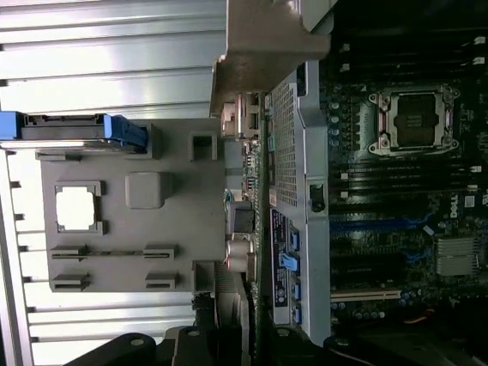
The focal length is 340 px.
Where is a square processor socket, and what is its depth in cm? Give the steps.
Pixel: (414, 118)
Opposite edges: (378, 121), (451, 121)
Apparent span = 451 - 378 = 73 px
Physical span ~ 8.3 cm
Depth = focal length * physical span / apparent span = 340 * 8.3 / 73 = 38.7 cm
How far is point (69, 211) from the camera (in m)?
0.391
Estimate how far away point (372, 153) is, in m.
0.383
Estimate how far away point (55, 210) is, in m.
0.404
